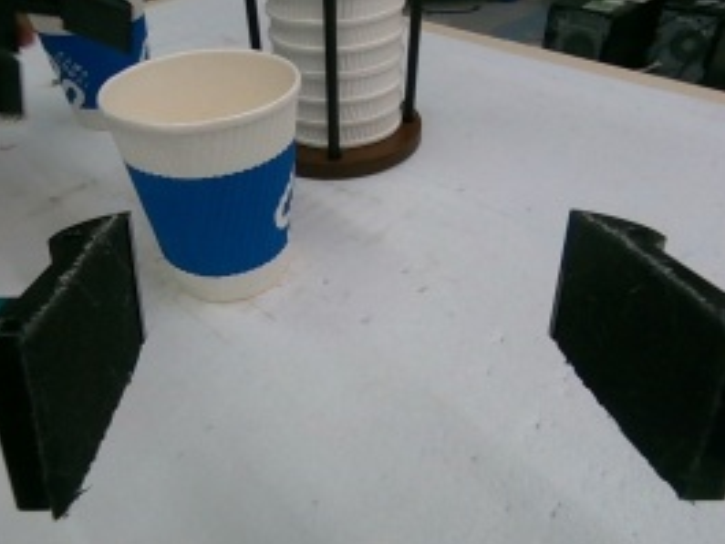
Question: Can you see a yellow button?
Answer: no

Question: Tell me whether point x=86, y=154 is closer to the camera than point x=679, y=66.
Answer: yes

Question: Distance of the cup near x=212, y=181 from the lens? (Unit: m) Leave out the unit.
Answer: 0.221

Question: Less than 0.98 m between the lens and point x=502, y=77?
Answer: yes

